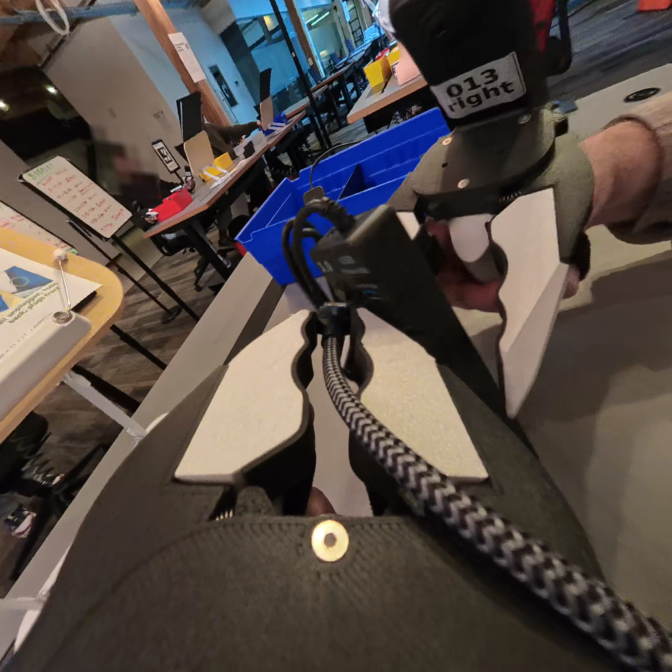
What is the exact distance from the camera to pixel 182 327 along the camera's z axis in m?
2.603

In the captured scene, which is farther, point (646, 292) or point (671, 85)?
point (671, 85)

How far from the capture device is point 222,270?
2488 millimetres

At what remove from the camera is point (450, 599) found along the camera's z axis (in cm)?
4.3

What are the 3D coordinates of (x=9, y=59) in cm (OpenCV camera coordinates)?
(-531.2, -449.8, 469.5)

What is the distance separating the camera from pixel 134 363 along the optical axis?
2539 mm

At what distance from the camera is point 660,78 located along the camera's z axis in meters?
0.411

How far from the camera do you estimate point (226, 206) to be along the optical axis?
7.352ft

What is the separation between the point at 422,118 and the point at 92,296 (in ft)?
1.565

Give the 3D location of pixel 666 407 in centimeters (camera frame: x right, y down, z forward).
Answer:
(19.3, 4.1, 17.5)

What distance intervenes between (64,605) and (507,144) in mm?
219

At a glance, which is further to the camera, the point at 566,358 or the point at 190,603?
the point at 566,358

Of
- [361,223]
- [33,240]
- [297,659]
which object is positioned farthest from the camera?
[33,240]

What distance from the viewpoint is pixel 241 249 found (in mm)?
2719

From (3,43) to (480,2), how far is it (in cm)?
657.3

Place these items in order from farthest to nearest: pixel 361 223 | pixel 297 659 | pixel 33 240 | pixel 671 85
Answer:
pixel 671 85
pixel 33 240
pixel 361 223
pixel 297 659

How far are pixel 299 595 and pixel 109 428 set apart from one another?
2.565m

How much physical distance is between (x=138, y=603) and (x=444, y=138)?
234mm

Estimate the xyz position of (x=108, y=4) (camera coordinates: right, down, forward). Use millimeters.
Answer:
(-3408, -4955, 4343)

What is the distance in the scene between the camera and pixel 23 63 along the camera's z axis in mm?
4914

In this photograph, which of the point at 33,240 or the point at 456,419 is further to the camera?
the point at 33,240

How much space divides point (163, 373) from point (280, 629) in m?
0.509

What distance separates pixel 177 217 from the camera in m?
2.079
